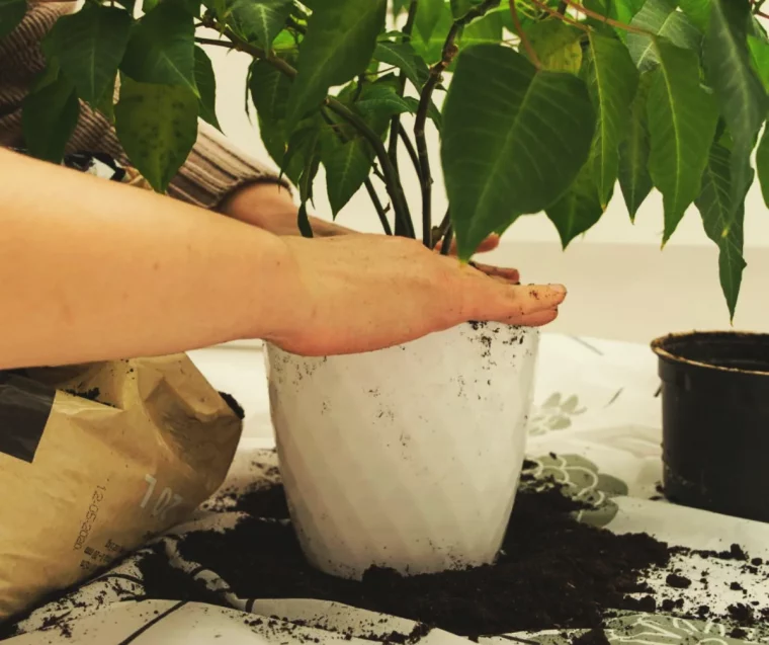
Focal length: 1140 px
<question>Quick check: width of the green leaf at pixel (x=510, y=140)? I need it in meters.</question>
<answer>0.095 m</answer>
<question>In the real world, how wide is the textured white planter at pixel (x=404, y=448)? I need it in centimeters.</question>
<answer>I'd estimate 15.9 cm.</answer>
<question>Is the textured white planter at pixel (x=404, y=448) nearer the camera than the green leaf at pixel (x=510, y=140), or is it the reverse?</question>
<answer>Pretty sure it's the green leaf.</answer>
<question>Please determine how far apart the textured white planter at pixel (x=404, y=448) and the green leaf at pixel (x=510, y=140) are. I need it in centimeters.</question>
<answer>Straight line: 26.9 cm.</answer>
